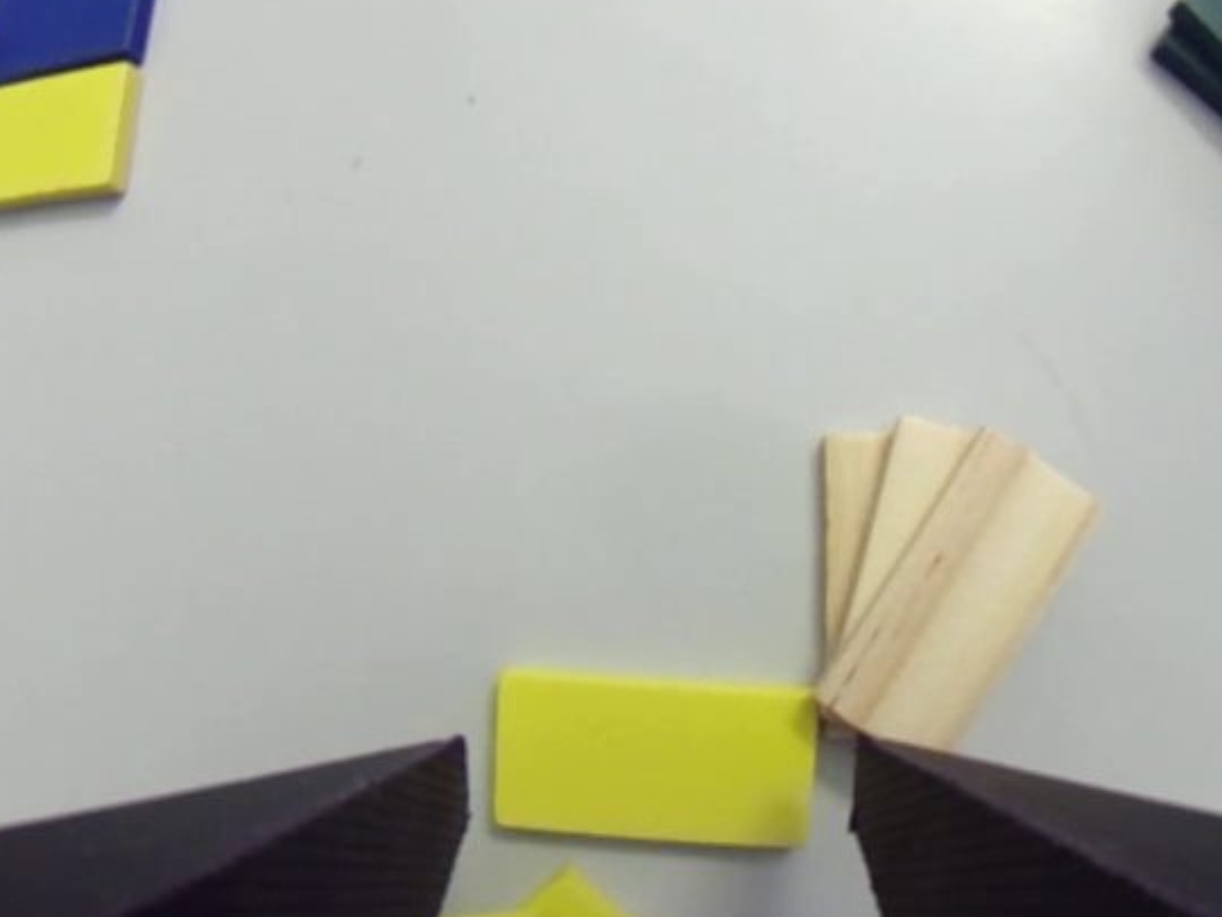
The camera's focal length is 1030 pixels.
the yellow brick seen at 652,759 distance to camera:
13 cm
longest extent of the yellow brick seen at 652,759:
4 cm
